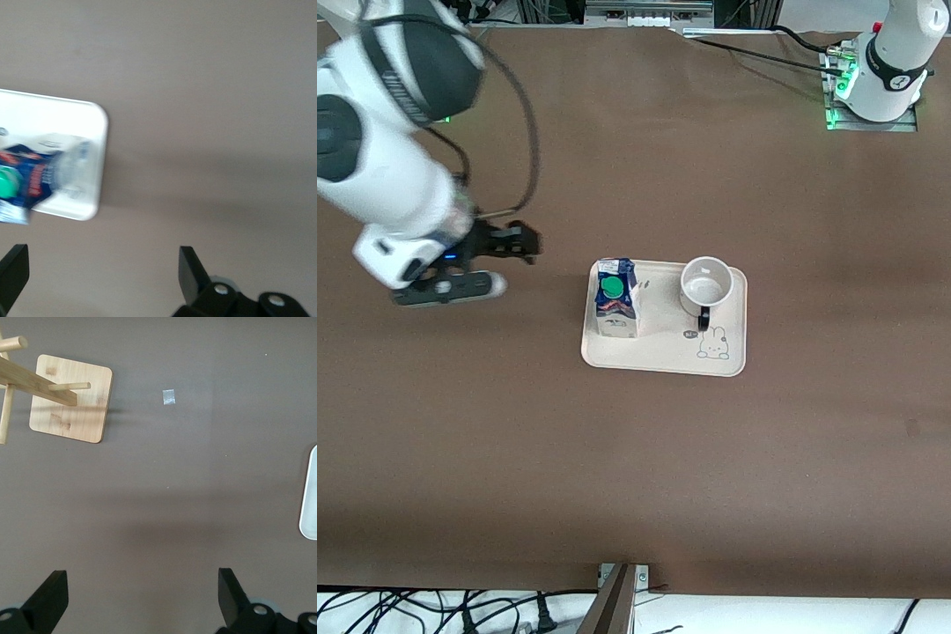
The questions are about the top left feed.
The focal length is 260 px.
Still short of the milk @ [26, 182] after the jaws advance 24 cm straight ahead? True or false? false
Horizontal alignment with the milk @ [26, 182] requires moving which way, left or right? left
